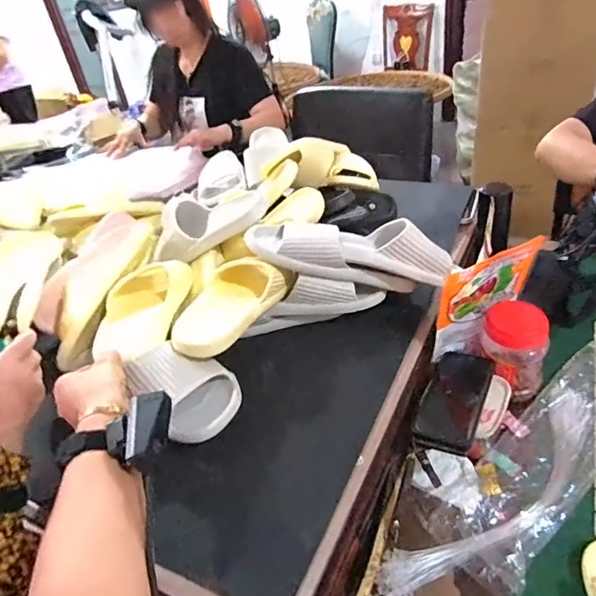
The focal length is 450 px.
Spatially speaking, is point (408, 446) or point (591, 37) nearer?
point (408, 446)

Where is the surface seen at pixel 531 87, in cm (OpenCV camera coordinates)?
(97.6, -88.0, 173.0)

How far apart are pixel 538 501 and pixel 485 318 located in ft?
0.81

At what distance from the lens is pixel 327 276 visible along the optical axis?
2.254 ft

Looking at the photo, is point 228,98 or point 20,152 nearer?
point 20,152

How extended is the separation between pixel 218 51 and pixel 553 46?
4.146 ft

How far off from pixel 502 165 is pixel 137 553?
6.979ft

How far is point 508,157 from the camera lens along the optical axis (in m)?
1.95

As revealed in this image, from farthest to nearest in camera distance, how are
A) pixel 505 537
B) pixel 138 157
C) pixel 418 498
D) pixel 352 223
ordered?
pixel 138 157
pixel 352 223
pixel 418 498
pixel 505 537

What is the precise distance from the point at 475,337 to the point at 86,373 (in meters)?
0.51

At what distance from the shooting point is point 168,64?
159.8 cm

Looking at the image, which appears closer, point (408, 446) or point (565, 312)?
point (408, 446)

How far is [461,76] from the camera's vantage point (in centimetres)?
223.3

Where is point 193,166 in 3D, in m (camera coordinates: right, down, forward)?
(-0.285, -0.376, 1.306)

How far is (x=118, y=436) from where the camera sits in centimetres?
42.8

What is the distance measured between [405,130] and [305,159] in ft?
2.06

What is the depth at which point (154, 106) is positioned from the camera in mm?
1684

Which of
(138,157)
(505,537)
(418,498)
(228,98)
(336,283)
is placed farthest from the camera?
(228,98)

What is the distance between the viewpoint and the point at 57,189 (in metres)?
1.31

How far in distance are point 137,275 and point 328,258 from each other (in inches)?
11.31

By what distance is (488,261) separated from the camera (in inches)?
23.83

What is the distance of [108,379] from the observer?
511mm

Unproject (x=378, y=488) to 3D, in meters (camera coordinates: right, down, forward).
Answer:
(0.104, 0.233, 0.567)
